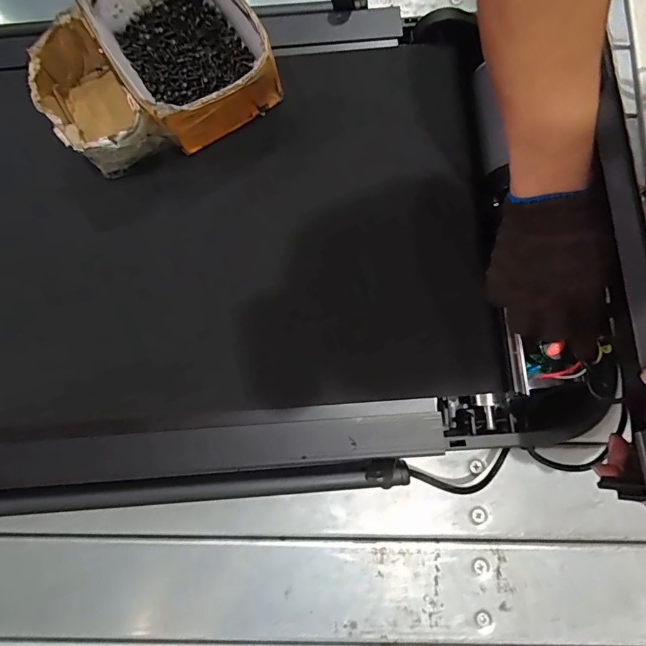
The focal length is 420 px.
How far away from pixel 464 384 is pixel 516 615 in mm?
260

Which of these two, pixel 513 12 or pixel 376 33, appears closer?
pixel 513 12

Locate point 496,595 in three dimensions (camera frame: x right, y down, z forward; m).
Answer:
(0.186, 0.284, 0.463)

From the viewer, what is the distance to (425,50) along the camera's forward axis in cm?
43.7

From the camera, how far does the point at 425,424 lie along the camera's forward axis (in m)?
0.411

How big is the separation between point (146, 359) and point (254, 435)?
0.516 ft

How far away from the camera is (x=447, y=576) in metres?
0.467

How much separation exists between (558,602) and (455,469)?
16.7cm

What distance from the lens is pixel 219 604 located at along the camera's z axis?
46.9cm

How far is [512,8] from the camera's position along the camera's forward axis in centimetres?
24.5

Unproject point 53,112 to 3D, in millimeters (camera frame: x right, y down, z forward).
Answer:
(-263, -210, 407)

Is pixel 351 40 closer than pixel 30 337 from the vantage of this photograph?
Yes

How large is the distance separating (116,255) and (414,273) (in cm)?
34.0

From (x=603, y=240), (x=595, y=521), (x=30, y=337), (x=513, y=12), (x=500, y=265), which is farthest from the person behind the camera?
(x=30, y=337)

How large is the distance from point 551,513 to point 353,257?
36.2cm

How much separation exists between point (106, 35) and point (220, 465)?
0.478m

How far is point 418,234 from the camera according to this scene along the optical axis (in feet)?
1.622

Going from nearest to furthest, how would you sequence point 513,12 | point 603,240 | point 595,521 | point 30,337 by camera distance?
point 513,12, point 603,240, point 595,521, point 30,337

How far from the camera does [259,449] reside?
41.9 cm

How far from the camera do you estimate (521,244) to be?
0.335m

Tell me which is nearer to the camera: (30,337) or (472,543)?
(472,543)

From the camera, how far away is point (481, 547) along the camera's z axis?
18.45 inches

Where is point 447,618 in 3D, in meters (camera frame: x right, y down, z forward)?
(0.133, 0.307, 0.466)
